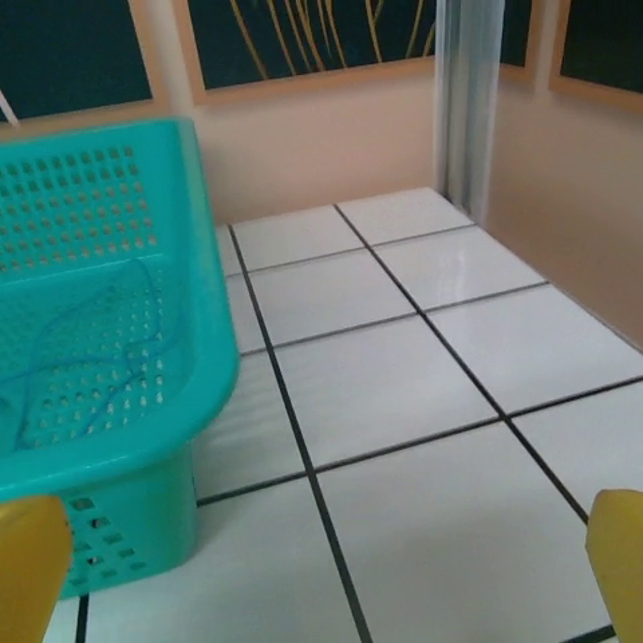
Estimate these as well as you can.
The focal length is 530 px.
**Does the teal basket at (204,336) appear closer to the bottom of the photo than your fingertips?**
no

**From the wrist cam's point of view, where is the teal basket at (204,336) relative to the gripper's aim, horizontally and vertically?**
left: 1.4 inches, up: 0.0 inches

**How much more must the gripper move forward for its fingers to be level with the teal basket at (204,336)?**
2.8 inches

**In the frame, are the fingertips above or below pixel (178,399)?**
below

